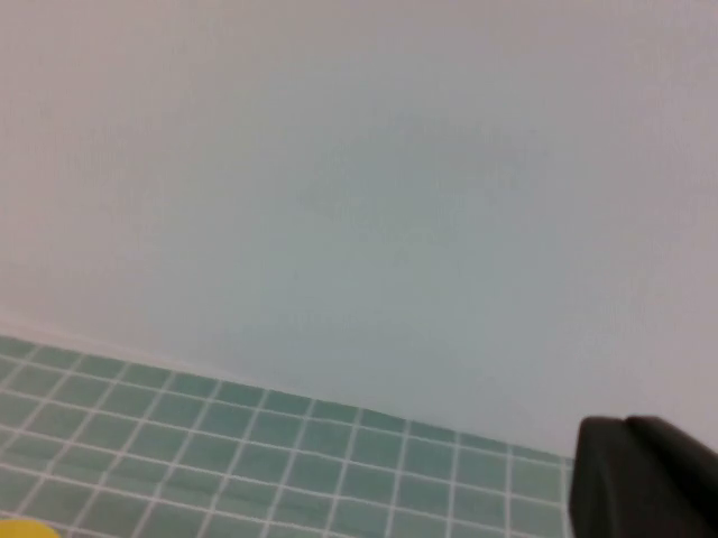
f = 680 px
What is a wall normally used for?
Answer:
A wall is normally used to enclose or divide a space.
For the log: distance between the surface at (472, 82) and the white wall at (359, 189)? Tell me briefly.
Answer:
Around 0.123m.
Estimate the distance that separates the surface at (385, 280) and the surface at (588, 64). Answer in a sentence.
Answer:
My estimate is 0.235m.
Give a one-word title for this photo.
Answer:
Corner
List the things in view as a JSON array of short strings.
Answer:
["white wall", "green surface with a grid of pale lines", "yellow rounded object", "black object"]
is the surface at (472, 82) nearer to camera compared to the surface at (65, 377)
Answer:
yes
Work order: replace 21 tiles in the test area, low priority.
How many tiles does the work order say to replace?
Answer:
21 tiles
